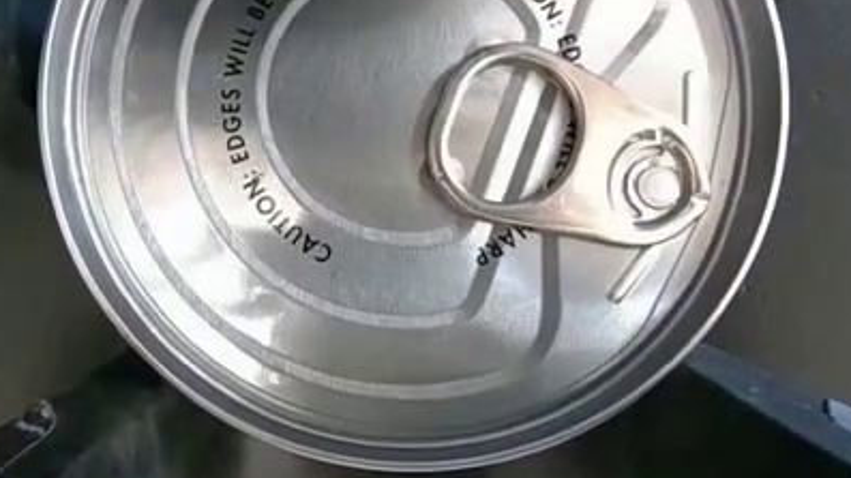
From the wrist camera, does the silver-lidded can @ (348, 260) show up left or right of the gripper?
The silver-lidded can @ (348, 260)? left.
